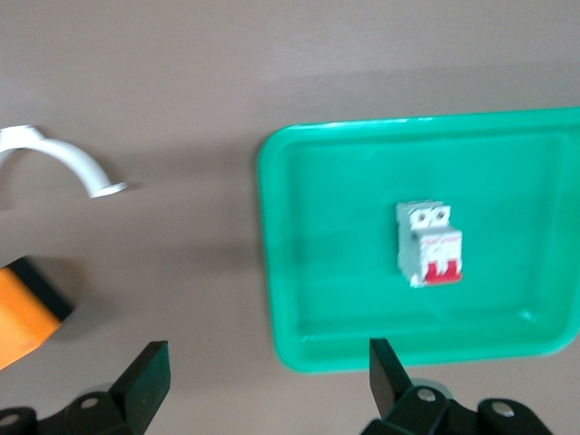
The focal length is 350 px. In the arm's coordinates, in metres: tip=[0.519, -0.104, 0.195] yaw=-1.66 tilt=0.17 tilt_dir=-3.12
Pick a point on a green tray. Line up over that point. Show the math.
Green tray: at (333, 178)
Going straight down, the gripper lands at: (275, 229)
Error right in the image ≈ 0.057 m
Error up in the image ≈ 0.043 m
Image right, in the arm's axes = (cos(yaw), sin(yaw)) = (cos(-1.66), sin(-1.66)) = (-0.089, -0.996)
Image up, in the arm's axes = (-sin(yaw), cos(yaw)) = (0.996, -0.089)
Move = error right × image right + error up × image up = 0.057 × (-0.089, -0.996) + 0.043 × (0.996, -0.089) = (0.038, -0.061) m
New position = tip + move = (0.519, -0.104) + (0.038, -0.061) = (0.557, -0.165) m
Distance to move = √(0.038² + (-0.061)²) = 0.072 m
Already lined up (within 0.02 m)? 0.072 ≥ 0.02, so no
